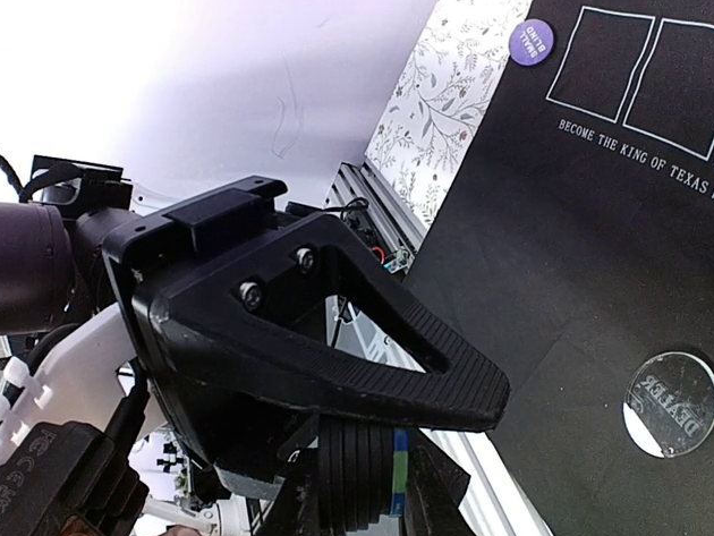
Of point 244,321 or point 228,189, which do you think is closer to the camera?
point 244,321

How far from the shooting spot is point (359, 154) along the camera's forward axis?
65.8 centimetres

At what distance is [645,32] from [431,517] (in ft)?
1.053

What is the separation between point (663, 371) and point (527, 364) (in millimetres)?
107

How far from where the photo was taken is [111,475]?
76mm

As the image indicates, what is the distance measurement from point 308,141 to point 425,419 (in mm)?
604

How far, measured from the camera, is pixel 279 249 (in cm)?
10.3

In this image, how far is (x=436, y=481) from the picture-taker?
2.79 inches

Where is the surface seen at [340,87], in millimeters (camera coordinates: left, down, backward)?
(26, -287, -571)

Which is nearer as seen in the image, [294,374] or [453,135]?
[294,374]

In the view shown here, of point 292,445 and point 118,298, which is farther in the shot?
point 292,445

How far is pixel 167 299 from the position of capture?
0.262ft

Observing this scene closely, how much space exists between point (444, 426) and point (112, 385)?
0.100 m

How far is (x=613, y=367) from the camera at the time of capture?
0.202 meters

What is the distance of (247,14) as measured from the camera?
46.2cm

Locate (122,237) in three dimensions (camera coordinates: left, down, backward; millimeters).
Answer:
(60, -8, -86)

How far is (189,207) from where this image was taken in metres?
0.101
